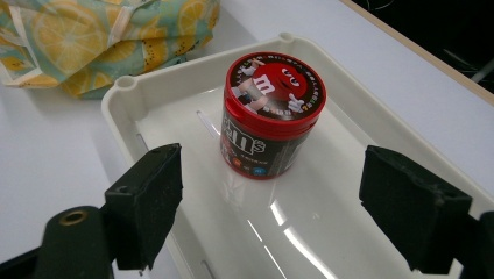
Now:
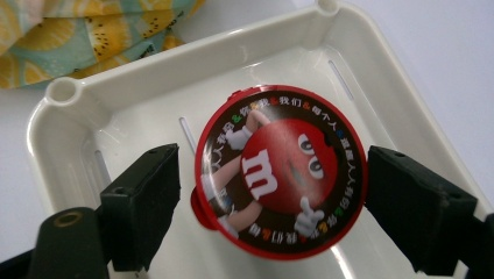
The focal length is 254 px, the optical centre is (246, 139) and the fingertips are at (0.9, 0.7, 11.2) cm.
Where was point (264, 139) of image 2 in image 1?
[263, 70]
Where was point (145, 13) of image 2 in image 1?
[178, 38]
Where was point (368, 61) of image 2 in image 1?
[320, 67]
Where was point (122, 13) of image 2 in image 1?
[166, 37]
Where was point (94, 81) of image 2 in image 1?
[145, 77]
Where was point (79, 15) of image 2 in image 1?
[141, 37]
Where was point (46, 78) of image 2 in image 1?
[109, 82]
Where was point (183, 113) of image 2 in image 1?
[199, 108]
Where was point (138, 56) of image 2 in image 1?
[171, 65]
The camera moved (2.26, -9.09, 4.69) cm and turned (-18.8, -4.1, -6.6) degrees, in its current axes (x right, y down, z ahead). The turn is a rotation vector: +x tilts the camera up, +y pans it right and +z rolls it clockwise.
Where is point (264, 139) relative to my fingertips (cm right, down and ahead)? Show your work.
Match in image 1: (263, 70)
Lens distortion: small
With the camera's turn undone = (263, 70) rotated by (18.8, 4.1, 6.6) degrees = (300, -29)
Shift in y = -29 - 139 = -168 px
Pixels from centre = -29 - 139 = -168 px
Depth = (focal length * move down - pixels from centre * move ahead) / shift = (254 * (-9.09) - (-168) * 4.69) / (-168) = (-2308.86 - (-787.92)) / (-168) = -1520.94 / (-168) = 9.1 cm
Right of the camera = (x - centre x) * depth / focal length = (264 - 246) * 9.1 / 254 = 0.6 cm
Down from the camera = (y - centre y) * depth / focal length = (139 - 139) * 9.1 / 254 = 0.0 cm
Offset = (right, down, depth) - fingertips = (0.6, 0.0, 9.1) - (0.9, 0.7, 11.2) = (-0.3, -0.7, -2.1) cm
Between the fingers? maybe
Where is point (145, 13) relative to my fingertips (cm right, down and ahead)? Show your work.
Match in image 1: (178, 38)
Lens distortion: small
With the camera's turn undone = (178, 38) rotated by (18.8, 4.1, 6.6) degrees = (204, -83)
Shift in y = -83 - 13 = -96 px
Pixels from centre = -83 - 139 = -222 px
Depth = (focal length * move down - pixels from centre * move ahead) / shift = (254 * (-9.09) - (-222) * 4.69) / (-96) = (-2308.86 - (-1041.18)) / (-96) = -1267.68 / (-96) = 13.2 cm
Right of the camera = (x - centre x) * depth / focal length = (145 - 246) * 13.2 / 254 = -5.2 cm
Down from the camera = (y - centre y) * depth / focal length = (13 - 139) * 13.2 / 254 = -6.5 cm
Offset = (right, down, depth) - fingertips = (-5.2, -6.5, 13.2) - (0.9, 0.7, 11.2) = (-6.1, -7.2, 2.0) cm
Between the fingers? no
